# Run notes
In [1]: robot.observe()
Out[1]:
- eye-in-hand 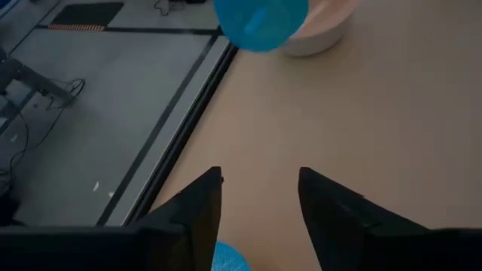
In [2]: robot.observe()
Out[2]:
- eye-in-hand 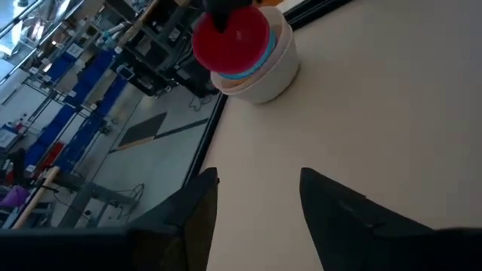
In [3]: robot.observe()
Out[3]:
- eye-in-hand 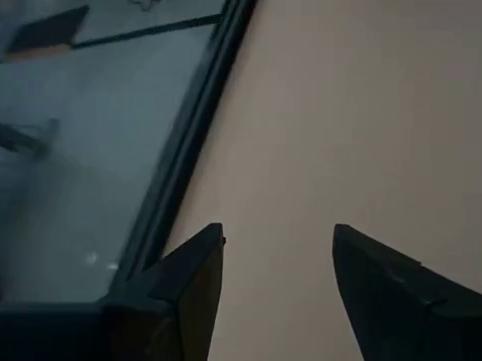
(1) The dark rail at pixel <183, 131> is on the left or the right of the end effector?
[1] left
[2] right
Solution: [1]
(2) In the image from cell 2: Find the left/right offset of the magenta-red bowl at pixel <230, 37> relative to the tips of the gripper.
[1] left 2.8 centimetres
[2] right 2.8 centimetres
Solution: [1]
